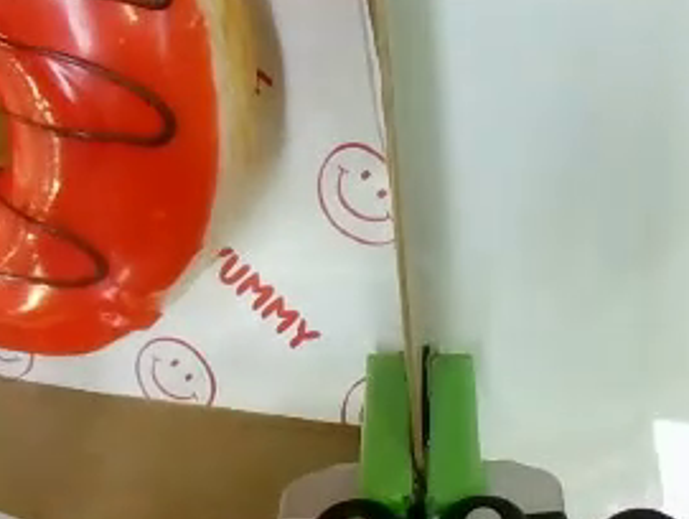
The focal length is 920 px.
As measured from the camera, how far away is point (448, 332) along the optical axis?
16.1 centimetres

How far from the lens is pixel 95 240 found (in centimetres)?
13.3

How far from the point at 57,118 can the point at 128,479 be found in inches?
3.04

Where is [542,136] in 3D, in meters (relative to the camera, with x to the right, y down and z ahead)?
(0.031, -0.019, 0.142)

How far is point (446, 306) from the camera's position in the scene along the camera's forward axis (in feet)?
0.52

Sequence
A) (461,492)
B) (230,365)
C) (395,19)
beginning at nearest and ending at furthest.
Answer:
(461,492) → (395,19) → (230,365)

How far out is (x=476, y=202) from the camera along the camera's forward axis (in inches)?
5.90

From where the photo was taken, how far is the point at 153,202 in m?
0.13

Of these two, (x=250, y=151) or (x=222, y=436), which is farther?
(x=222, y=436)

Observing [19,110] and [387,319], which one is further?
[387,319]

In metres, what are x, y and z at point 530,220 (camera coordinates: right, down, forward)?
(0.030, -0.006, 0.148)

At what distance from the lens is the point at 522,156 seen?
0.14m

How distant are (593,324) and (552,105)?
0.127 ft

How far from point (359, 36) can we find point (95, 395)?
96 millimetres

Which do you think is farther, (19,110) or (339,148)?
(339,148)

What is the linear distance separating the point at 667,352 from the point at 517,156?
4.3 centimetres

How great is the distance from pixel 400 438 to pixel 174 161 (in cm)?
4.9

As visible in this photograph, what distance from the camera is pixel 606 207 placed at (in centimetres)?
14.3

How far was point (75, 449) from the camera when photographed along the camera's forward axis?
0.584ft

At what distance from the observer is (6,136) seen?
140 millimetres

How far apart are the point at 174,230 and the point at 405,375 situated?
0.132ft

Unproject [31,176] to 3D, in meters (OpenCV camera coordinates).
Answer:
(-0.046, -0.011, 0.131)

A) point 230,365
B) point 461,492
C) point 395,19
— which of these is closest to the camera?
point 461,492
